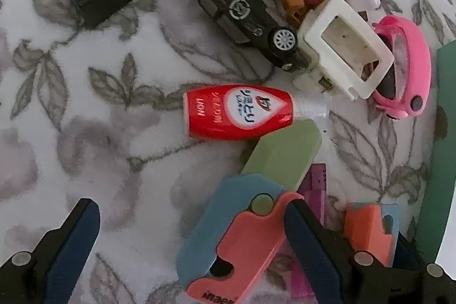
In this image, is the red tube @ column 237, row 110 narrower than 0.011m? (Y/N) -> N
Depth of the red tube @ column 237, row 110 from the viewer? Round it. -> 0.13m
